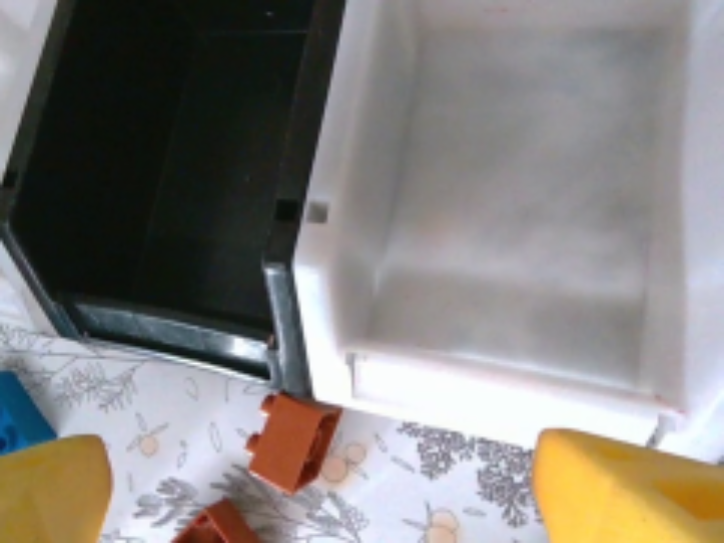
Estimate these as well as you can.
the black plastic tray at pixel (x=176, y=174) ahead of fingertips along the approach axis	7.1 inches.
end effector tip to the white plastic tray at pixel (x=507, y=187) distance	6.0 inches.
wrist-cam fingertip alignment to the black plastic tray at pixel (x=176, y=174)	2.7 inches to the left, 0.2 inches up.
